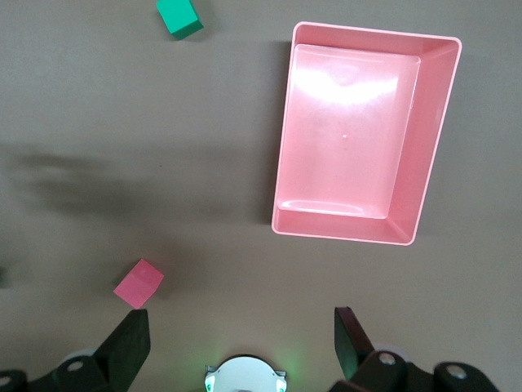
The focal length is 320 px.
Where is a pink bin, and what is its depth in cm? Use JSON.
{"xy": [369, 90], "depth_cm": 55.5}
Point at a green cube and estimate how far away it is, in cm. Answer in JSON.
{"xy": [180, 16], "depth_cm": 48.1}
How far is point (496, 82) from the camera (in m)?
0.54
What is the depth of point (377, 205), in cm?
61.6
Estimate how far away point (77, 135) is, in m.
0.59
